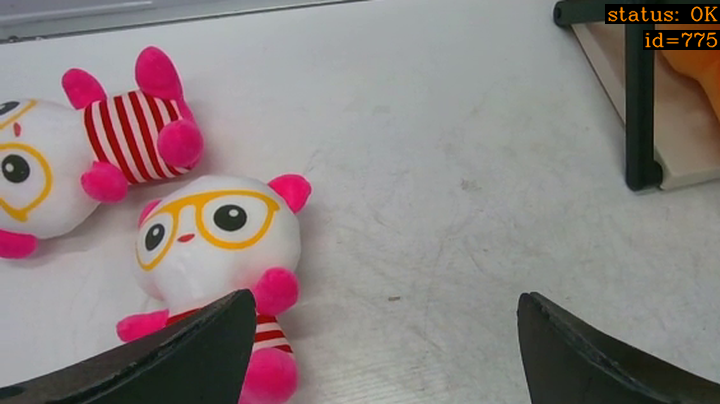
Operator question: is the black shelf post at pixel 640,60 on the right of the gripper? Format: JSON {"estimate": true}
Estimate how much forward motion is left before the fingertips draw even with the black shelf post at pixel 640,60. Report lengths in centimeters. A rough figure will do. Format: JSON {"estimate_cm": 31}
